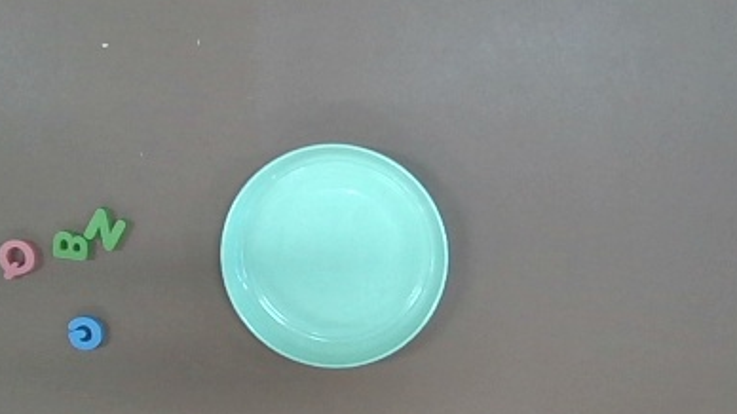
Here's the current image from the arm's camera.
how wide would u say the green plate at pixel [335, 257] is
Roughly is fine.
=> Approx. 20 cm
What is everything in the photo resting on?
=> A plain grey-brown surface
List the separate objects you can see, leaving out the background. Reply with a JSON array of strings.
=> ["mint green plate", "pink letter", "green letter", "green letter", "blue letter"]
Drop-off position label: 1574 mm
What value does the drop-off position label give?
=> The drop-off position label gives 1574 mm.
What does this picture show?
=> An empty mint green plate sits on a grey-brown surface, with four small colourful toy letters to its left.
